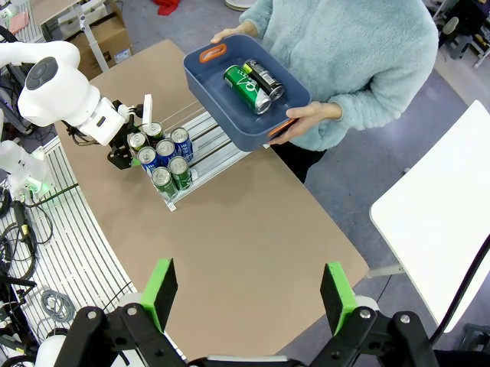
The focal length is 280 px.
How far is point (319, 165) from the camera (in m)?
1.889
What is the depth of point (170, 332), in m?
0.689
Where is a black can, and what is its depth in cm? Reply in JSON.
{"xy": [274, 89], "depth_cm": 63.6}
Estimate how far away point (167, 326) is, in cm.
69.5
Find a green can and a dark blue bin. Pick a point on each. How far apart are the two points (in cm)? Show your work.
Green can: pixel (235, 76), depth: about 65.0 cm
Dark blue bin: pixel (247, 135), depth: about 56.7 cm
Difference across the image: about 17.3 cm
Depth difference = 65.0 - 56.7 = 8.3 cm
Total distance = sqrt(difference across the image^2 + depth difference^2) = sqrt(17.3^2 + 8.3^2) = 19.2 cm
